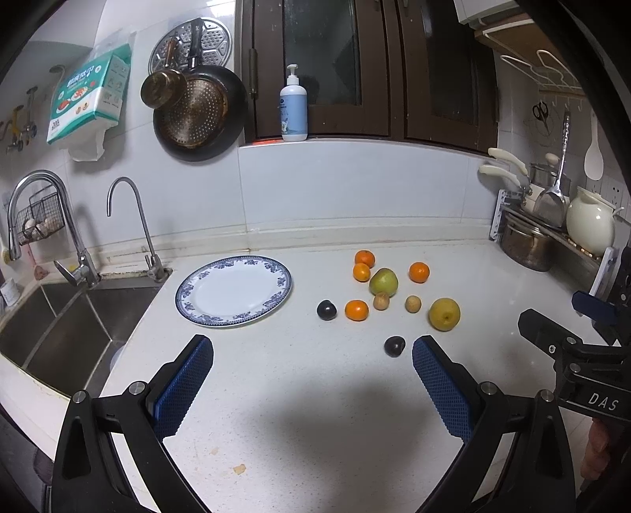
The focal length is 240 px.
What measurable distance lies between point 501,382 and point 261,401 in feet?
1.012

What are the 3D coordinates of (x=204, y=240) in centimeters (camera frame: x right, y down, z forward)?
(-26.6, -6.9, 55.5)

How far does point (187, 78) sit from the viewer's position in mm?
332

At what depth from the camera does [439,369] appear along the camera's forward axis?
0.079 meters

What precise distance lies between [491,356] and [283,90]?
62.2cm

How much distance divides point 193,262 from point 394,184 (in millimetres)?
521

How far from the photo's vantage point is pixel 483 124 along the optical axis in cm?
50.5

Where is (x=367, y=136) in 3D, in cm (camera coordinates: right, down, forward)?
(13.8, -32.8, 53.2)

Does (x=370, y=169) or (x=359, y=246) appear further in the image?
(x=359, y=246)

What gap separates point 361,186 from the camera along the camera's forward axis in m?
0.535

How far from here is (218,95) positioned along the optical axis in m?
0.364

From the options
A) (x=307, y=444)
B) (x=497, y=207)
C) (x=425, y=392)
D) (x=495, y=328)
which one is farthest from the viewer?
(x=497, y=207)

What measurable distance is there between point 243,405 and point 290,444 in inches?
2.79

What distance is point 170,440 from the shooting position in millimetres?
180

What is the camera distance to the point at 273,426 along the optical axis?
213 millimetres

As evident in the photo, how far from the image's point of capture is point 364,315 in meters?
0.346

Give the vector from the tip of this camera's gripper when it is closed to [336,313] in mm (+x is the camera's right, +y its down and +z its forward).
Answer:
(38, 36, 240)

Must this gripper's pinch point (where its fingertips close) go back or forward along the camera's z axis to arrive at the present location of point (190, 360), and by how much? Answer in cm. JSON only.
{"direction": "back", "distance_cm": 4.8}

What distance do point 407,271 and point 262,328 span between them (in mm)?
311

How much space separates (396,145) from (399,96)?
158 mm

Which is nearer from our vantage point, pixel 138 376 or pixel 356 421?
pixel 356 421

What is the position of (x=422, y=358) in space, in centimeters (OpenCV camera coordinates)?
(4.9, 4.1, 9.5)

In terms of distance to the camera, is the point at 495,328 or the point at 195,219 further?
the point at 195,219

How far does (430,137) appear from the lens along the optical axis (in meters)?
0.535

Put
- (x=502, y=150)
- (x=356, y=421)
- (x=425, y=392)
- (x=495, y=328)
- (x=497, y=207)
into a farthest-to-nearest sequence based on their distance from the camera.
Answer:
(x=497, y=207)
(x=502, y=150)
(x=495, y=328)
(x=425, y=392)
(x=356, y=421)

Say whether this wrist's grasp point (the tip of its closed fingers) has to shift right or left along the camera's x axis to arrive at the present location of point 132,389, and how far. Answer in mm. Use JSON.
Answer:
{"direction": "left", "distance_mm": 63}

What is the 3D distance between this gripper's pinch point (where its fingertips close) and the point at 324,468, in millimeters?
159
